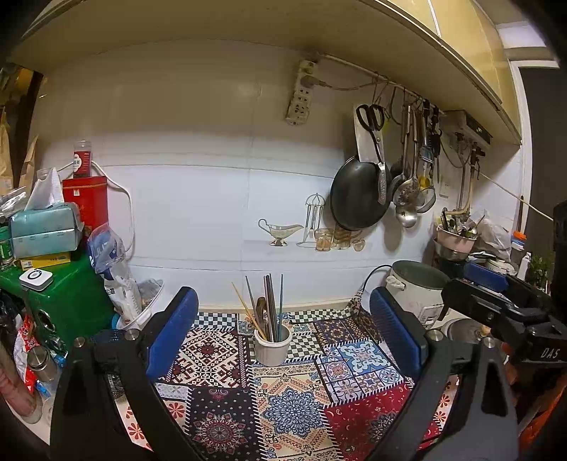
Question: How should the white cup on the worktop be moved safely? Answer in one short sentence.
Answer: Grip it gently around its sides and keep it upright so the sticks inside don't fall out.

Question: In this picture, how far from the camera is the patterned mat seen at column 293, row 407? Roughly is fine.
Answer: 14 inches

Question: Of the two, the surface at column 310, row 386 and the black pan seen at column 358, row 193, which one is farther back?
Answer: the black pan seen at column 358, row 193

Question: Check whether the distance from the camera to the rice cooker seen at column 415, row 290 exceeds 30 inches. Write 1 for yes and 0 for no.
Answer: 0

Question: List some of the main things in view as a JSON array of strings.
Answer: ["frying pan", "scissors", "ladles", "chopsticks", "white cup", "red box", "power strip", "patterned worktop covering"]

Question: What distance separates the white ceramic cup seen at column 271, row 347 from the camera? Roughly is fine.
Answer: 18 inches

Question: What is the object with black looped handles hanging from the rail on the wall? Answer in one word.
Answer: Scissors

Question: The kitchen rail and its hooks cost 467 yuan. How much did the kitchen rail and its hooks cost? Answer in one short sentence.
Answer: They cost 467 yuan.

